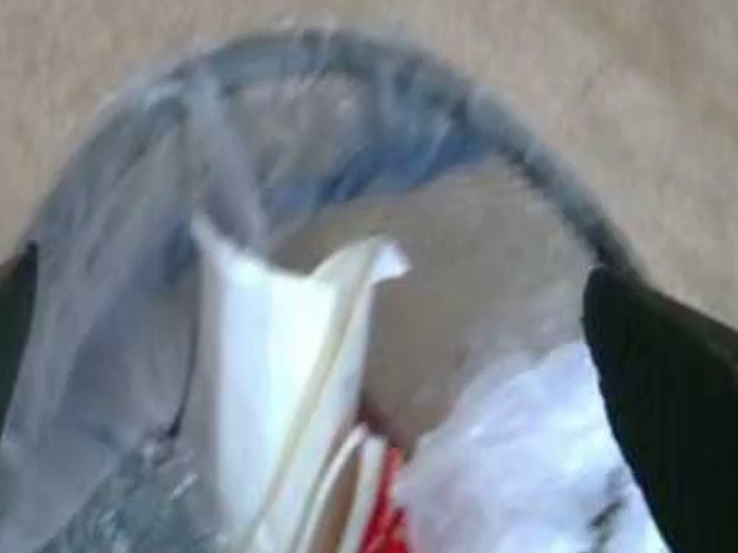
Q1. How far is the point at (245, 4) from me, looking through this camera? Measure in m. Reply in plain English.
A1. Around 0.562 metres.

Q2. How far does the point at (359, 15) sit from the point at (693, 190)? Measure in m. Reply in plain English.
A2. Around 0.369 metres, point to point.

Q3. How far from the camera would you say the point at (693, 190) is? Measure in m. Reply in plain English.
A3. 0.802 metres, roughly.

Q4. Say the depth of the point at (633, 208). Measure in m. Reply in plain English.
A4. About 0.740 metres.

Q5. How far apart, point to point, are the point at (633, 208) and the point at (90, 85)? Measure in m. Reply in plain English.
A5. About 0.483 metres.

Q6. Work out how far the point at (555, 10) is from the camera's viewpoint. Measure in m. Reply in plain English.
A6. Looks like 0.766 metres.

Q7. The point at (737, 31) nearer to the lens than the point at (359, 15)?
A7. no

